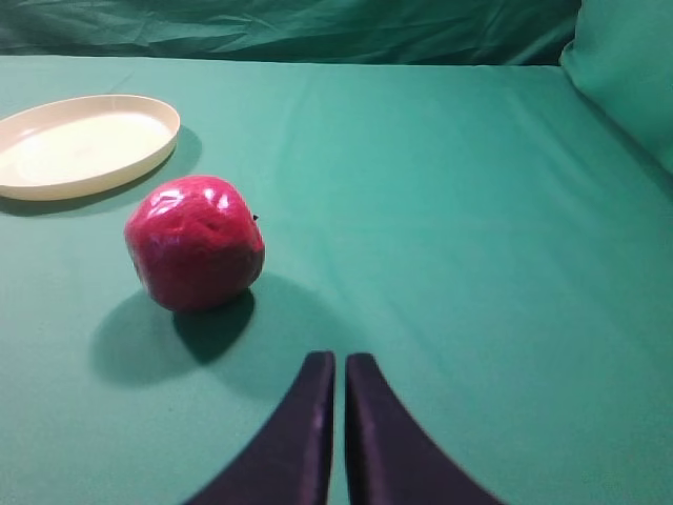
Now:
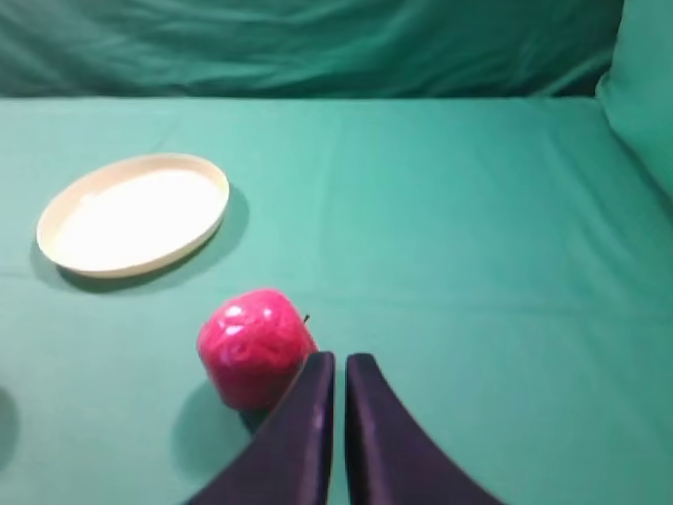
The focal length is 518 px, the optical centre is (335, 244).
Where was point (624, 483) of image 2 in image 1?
[599, 382]
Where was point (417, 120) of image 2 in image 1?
[384, 79]
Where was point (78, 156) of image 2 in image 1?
[22, 101]
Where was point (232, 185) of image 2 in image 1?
[185, 126]
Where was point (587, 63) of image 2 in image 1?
[552, 34]
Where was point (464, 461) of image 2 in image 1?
[423, 362]
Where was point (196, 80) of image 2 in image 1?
[156, 41]
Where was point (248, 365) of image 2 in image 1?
[182, 243]
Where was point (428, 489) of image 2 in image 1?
on the gripper
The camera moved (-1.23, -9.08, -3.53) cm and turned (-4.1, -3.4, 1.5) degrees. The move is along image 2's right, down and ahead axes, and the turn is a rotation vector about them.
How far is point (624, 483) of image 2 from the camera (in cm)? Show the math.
In image 1: (599, 382)
Lens distortion: small
With the camera's turn undone = (599, 382) rotated by (4.1, 3.4, -1.5) degrees = (637, 339)
Disparity in y = 339 - 483 = -144 px
Pixels from centre = 339 - 244 = 95 px
Depth = (focal length * move down - pixels from centre * move ahead) / disparity = (518 * (-9.08) - 95 * (-3.53)) / (-144) = (-4703.44 - (-335.35)) / (-144) = -4368.09 / (-144) = 30.3 cm
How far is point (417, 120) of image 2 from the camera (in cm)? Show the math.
In image 1: (384, 79)
Lens distortion: small
With the camera's turn undone = (384, 79) rotated by (4.1, 3.4, -1.5) degrees = (412, 34)
Disparity in y = 34 - 120 = -86 px
Pixels from centre = 34 - 244 = -210 px
Depth = (focal length * move down - pixels from centre * move ahead) / disparity = (518 * (-9.08) - (-210) * (-3.53)) / (-86) = (-4703.44 - 741.3) / (-86) = -5444.74 / (-86) = 63.3 cm
